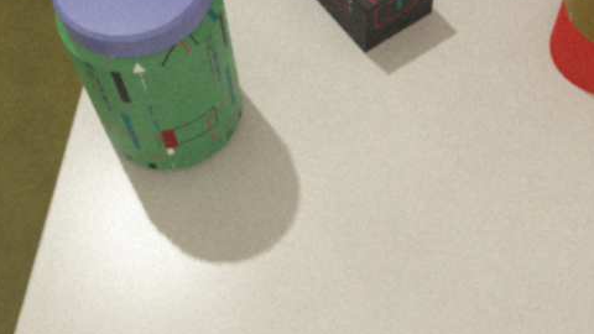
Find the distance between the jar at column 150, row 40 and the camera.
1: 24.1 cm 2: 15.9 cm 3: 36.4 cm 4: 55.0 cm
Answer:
3
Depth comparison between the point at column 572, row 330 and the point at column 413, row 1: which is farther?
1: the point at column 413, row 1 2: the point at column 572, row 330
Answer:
1
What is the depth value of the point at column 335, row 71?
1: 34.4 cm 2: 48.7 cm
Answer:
2
